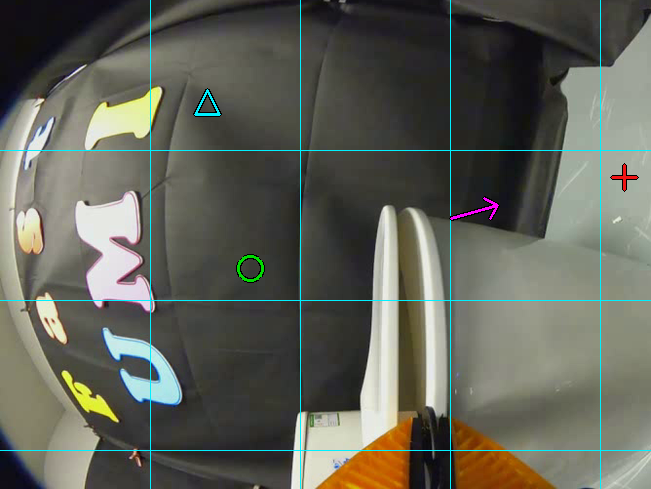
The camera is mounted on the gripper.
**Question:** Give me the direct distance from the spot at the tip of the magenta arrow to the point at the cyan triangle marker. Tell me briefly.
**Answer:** 30 inches or so.

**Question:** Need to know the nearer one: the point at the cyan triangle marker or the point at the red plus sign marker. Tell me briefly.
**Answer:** The point at the red plus sign marker is closer to the camera.

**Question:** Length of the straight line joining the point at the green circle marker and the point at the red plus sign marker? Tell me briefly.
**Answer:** My estimate is 33 inches.

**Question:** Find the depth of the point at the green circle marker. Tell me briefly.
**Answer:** It's about 30 inches away.

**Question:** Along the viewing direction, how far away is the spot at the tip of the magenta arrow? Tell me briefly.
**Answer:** Looks like 26 inches.

